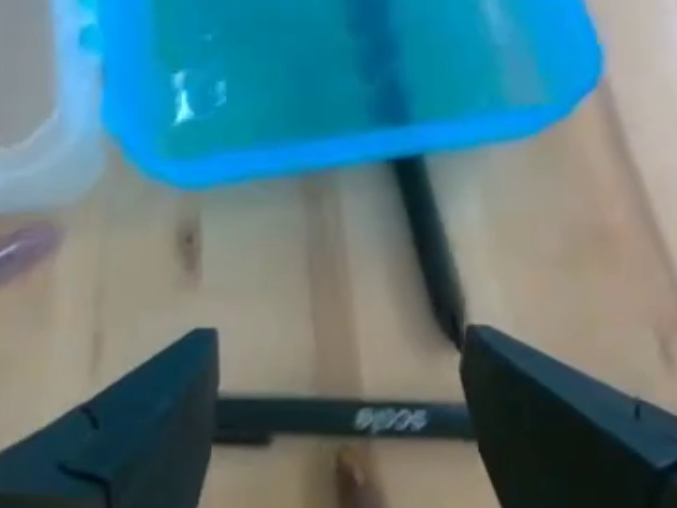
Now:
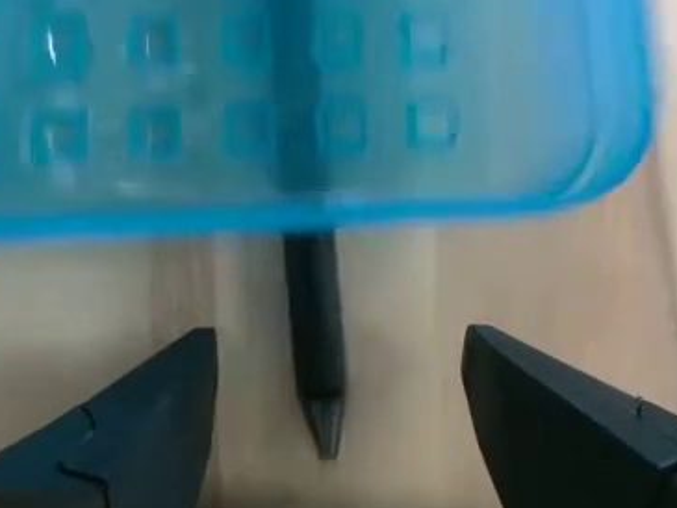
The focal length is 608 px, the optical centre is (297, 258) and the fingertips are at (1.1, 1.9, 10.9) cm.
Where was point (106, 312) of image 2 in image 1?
[282, 264]
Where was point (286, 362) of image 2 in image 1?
[417, 279]
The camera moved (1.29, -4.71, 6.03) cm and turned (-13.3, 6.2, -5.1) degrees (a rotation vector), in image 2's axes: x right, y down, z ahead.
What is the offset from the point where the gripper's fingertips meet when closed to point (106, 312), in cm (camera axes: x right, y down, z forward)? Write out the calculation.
In image 1: (282, 264)
Lens distortion: small
Without the rotation = (282, 264) rotated by (13.3, -6.2, 5.1) degrees = (220, 116)
Disparity in y = 116 - 312 = -196 px
Pixels from centre = 116 - 258 = -142 px
Depth = (focal length * move down - pixels from centre * move ahead) / disparity = (608 * (-4.71) - (-142) * 6.03) / (-196) = (-2863.68 - (-856.26)) / (-196) = -2007.42 / (-196) = 10.2 cm
Right of the camera = (x - centre x) * depth / focal length = (106 - 297) * 10.2 / 608 = -3.2 cm
Down from the camera = (y - centre y) * depth / focal length = (312 - 258) * 10.2 / 608 = 0.9 cm
From the fingertips = (right, down, depth) - fingertips = (-3.2, 0.9, 10.2) - (1.1, 1.9, 10.9) = (-4.3, -1.0, -0.7) cm
Is that point where the fingertips would close? maybe
